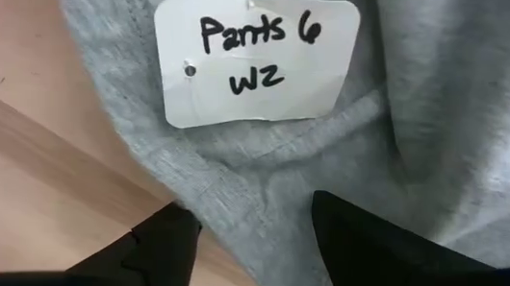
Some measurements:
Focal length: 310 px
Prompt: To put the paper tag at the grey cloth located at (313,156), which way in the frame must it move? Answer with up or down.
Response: down

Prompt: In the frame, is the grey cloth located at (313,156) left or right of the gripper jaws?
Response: right

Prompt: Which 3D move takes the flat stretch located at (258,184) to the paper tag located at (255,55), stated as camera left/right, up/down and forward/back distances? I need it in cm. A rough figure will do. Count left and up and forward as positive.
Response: +0, +4, -2

